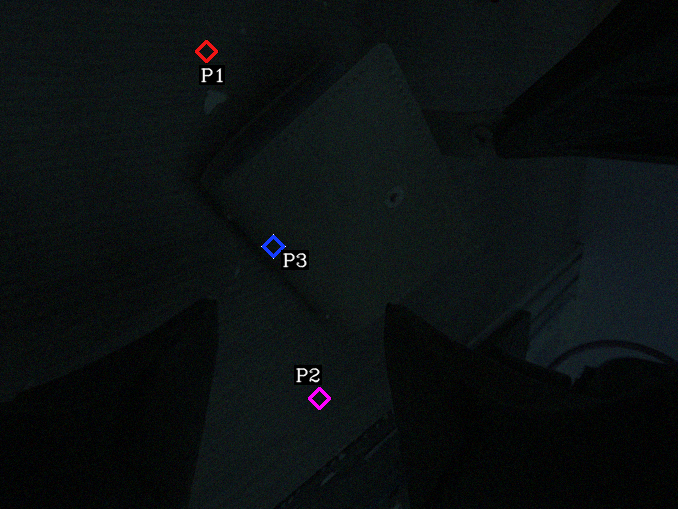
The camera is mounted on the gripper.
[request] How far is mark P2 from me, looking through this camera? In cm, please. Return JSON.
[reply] {"value_cm": 23.4}
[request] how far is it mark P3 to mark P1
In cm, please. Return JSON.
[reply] {"value_cm": 7.0}
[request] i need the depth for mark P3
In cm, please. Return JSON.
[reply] {"value_cm": 16.9}
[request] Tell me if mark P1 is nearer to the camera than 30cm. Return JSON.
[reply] {"value": true}
